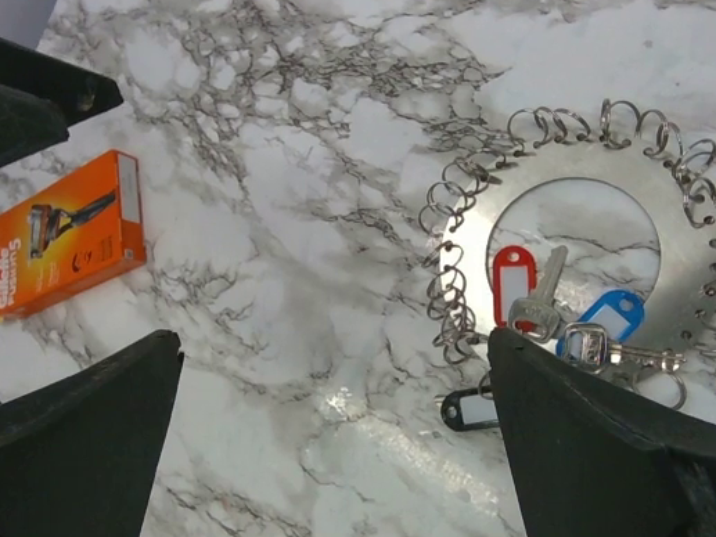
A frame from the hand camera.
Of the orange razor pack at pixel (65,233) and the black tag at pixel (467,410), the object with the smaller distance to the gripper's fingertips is the black tag.
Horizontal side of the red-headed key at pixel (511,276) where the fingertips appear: left
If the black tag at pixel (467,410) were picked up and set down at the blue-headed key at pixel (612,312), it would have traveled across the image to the right.
